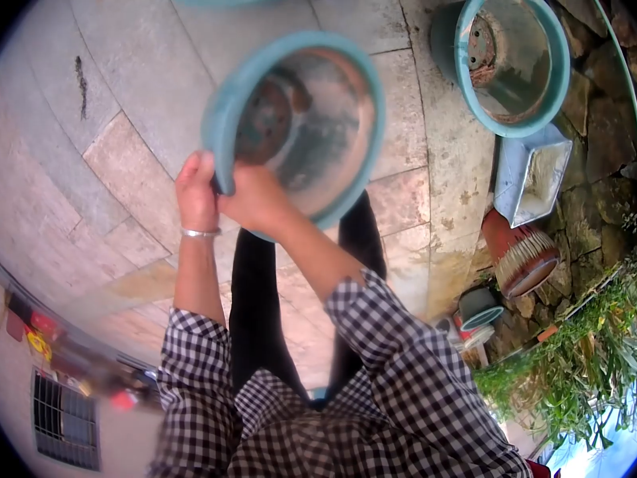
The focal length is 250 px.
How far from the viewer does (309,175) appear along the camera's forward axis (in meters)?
0.607

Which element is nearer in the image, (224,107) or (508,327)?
(224,107)

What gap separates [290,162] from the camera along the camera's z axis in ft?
2.041

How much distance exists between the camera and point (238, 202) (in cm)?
27.9

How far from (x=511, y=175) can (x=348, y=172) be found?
60.5 centimetres

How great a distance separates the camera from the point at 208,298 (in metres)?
0.290

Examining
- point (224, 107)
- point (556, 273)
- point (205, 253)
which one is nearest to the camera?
point (224, 107)

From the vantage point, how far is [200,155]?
281mm

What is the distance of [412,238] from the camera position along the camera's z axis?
3.367 feet

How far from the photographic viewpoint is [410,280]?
1320mm

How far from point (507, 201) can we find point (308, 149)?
0.744 m

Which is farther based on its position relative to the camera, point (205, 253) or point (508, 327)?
point (508, 327)

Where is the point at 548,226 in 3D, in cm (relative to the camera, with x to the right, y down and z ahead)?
(100.0, -5.3, 71.3)

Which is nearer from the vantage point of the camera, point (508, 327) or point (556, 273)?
point (556, 273)

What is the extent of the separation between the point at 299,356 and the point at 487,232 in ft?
6.009

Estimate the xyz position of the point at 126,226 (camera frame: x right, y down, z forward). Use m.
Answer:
(-0.788, -0.050, 0.780)

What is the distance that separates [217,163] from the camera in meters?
0.283

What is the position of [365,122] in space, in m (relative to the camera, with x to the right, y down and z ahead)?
(0.102, -0.258, 0.494)

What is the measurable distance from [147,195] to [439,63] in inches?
39.80

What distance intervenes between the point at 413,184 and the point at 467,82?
0.485m

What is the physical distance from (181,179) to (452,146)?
78.2cm

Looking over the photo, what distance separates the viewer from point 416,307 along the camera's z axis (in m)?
1.621

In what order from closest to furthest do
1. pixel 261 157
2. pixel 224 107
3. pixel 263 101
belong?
pixel 224 107 < pixel 263 101 < pixel 261 157
